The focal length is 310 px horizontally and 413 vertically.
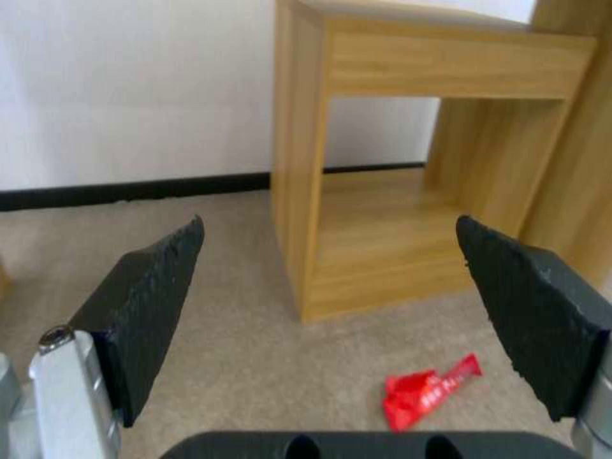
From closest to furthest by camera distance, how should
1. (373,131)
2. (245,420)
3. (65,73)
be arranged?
(245,420) → (65,73) → (373,131)

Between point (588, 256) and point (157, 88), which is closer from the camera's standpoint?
point (588, 256)

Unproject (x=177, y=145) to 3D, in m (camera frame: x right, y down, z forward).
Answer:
(-0.400, -0.191, 0.951)

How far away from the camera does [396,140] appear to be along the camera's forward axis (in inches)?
45.46

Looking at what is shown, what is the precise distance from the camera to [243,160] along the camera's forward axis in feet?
3.406

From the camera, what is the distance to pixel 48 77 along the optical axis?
0.779 m

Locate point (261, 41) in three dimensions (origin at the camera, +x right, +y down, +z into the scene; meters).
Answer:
(-0.133, -0.409, 0.901)

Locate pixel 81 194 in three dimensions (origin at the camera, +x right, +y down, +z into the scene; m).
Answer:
(-0.678, -0.076, 0.924)

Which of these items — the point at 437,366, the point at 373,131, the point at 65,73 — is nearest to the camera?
the point at 437,366

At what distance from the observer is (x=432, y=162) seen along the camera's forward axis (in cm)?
104.4

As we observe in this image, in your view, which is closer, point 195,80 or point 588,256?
point 588,256

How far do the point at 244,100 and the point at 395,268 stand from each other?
591 mm

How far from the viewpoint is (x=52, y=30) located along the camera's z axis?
2.437 feet

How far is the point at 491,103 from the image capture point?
32.15 inches

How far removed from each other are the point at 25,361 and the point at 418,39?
0.840 m

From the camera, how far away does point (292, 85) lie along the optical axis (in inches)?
25.08

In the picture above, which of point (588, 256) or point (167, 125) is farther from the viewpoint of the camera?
point (167, 125)

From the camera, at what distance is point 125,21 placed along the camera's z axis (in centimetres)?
77.9

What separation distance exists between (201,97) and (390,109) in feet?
2.075

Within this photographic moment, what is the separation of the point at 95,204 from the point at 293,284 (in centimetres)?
66.5

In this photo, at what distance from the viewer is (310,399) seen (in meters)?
0.586

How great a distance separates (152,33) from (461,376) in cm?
95.8

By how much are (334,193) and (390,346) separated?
15.00 inches
